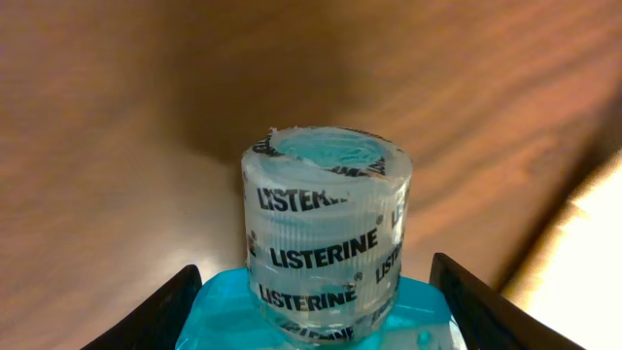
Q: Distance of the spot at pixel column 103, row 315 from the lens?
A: 14.1 cm
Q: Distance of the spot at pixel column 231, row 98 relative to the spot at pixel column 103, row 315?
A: 11.4 cm
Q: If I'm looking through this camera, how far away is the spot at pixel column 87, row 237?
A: 13.1 cm
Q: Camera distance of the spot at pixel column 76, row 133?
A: 11.9 cm
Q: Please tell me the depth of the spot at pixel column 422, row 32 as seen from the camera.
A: 13.8 cm
